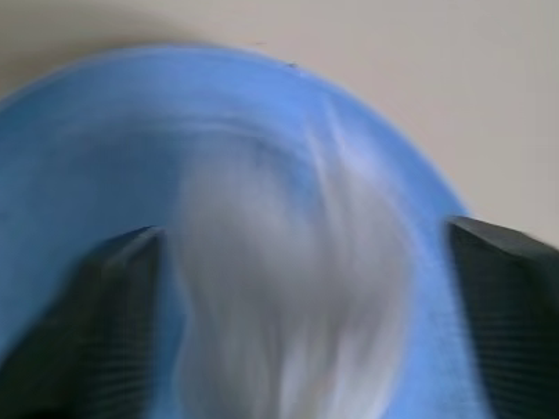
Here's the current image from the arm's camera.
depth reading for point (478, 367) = 94mm
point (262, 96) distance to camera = 175mm
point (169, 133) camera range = 160mm
